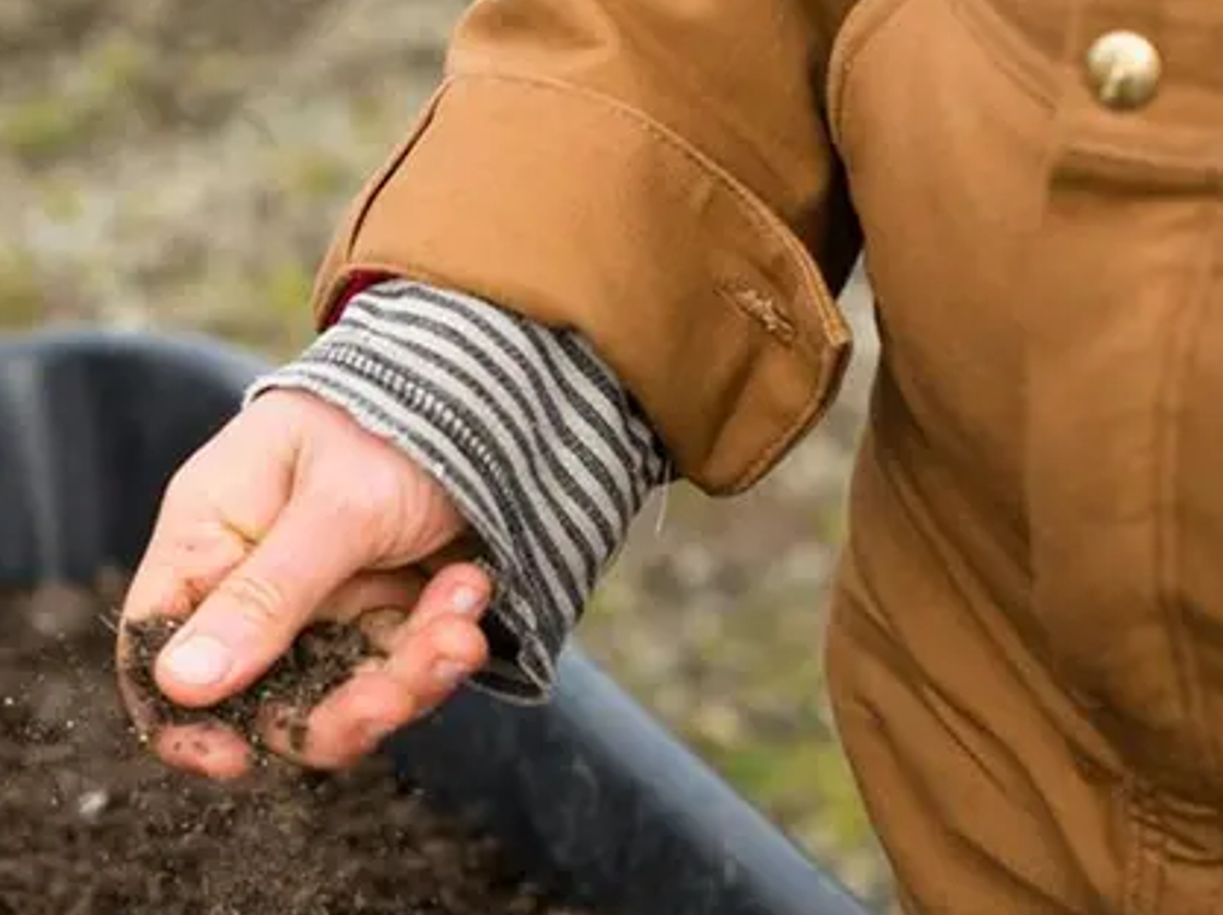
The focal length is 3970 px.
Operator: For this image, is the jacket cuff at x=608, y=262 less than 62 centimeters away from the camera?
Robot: nope
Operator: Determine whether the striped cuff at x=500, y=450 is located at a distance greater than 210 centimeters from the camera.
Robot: nope
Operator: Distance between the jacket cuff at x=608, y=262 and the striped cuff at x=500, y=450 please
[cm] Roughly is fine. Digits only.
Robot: 6
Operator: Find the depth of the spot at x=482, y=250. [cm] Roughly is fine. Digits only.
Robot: 109
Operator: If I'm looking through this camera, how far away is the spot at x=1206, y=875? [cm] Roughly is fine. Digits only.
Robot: 105
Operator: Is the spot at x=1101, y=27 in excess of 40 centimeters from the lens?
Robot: yep
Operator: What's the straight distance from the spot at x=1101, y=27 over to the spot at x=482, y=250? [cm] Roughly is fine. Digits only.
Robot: 20
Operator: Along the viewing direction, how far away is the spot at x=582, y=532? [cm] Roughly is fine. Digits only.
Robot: 111
